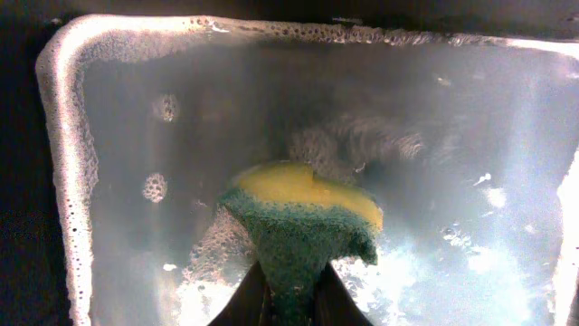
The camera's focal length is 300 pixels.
Input: For the TCP to reach the sponge, what translation is needed in the TCP frame? Use centimetres.
Output: right by 0.6 centimetres, up by 2.3 centimetres, back by 0.4 centimetres
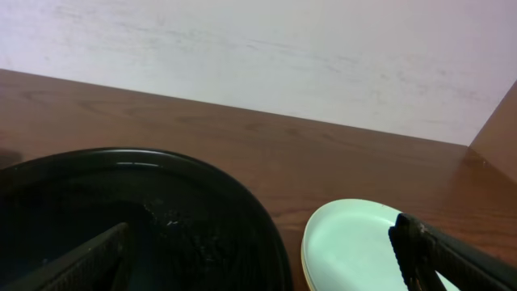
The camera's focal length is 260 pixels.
Input: For the TCP to reach the pale bluish-white round plate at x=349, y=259, what translation is needed in the TCP frame? Use centimetres.
Output: right by 10.4 centimetres, down by 16.9 centimetres, forward by 14.2 centimetres
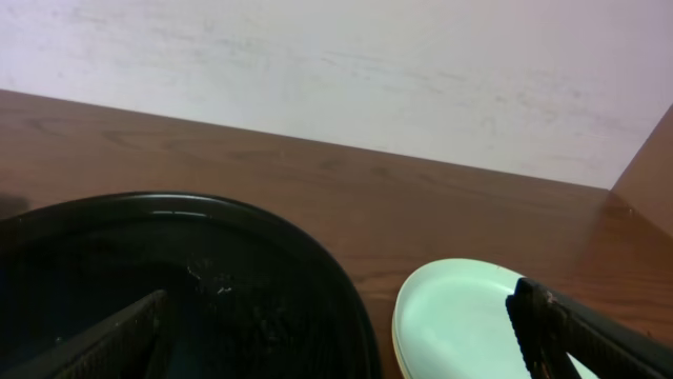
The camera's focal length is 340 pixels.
Input: For the TCP to reach the pale bluish-white round plate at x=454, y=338, what translation is needed in the TCP frame? Use centimetres.
Output: right by 10.4 centimetres, down by 16.9 centimetres, forward by 14.2 centimetres
